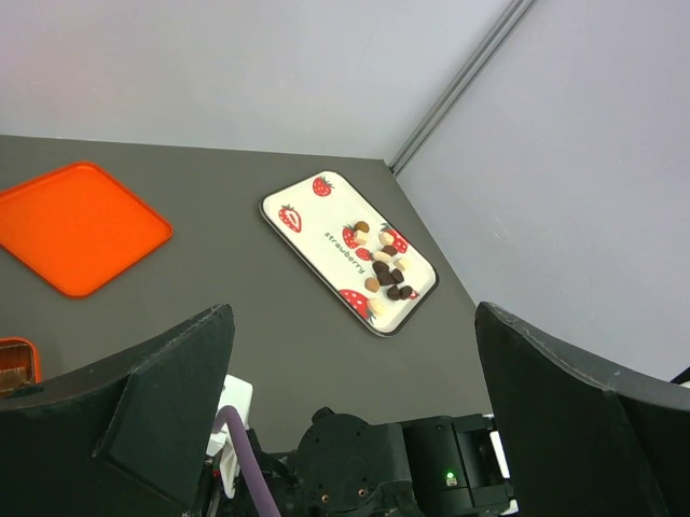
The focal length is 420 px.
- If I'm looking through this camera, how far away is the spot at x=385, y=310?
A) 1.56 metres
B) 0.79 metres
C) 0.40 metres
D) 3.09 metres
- B)
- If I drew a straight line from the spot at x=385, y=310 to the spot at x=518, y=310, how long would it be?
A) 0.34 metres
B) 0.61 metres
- A)
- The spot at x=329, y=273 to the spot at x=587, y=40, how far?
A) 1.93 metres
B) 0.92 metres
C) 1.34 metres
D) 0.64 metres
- D)
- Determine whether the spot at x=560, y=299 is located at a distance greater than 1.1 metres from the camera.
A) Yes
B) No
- B)
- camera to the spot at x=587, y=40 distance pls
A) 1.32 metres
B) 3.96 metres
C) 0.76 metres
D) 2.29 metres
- C)
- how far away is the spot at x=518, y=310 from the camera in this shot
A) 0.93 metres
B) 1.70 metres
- A)
